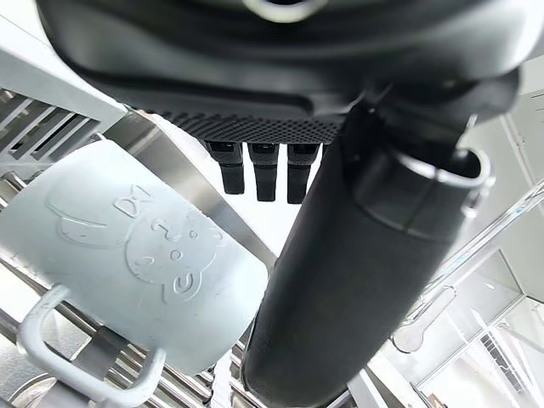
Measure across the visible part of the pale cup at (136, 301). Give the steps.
True size: about 11.1 cm
Opposite edges: (14, 200), (211, 364)
Size in pixels = sqrt((211 - 14)^2 + (364 - 200)^2) = 256 px
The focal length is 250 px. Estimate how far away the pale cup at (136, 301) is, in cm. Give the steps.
Depth = focal length * true size / size in pixels = 250 * 11.1 / 256 = 10.8 cm
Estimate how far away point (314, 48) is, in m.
0.04
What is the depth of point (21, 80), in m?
0.11
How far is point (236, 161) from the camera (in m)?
0.13
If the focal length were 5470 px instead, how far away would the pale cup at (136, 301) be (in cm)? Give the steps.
Depth = focal length * true size / size in pixels = 5470 * 11.1 / 256 = 237.2 cm
